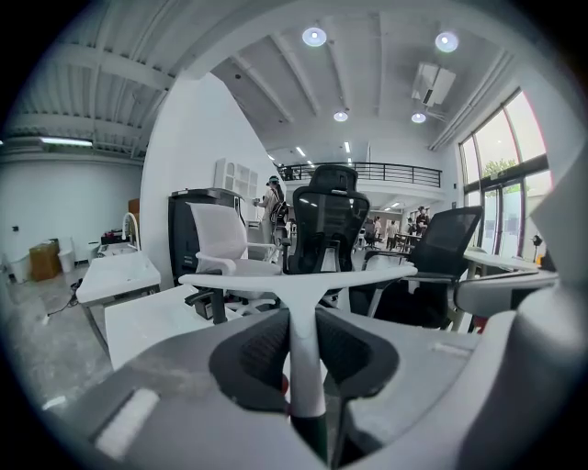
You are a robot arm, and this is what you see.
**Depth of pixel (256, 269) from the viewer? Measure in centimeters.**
94.2 cm

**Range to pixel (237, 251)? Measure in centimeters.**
108.7 cm

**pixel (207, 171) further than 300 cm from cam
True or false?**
false

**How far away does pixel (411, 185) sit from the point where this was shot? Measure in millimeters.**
4055 mm

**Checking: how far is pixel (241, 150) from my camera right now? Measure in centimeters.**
260.2 cm

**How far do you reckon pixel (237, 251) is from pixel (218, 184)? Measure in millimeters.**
1838 mm

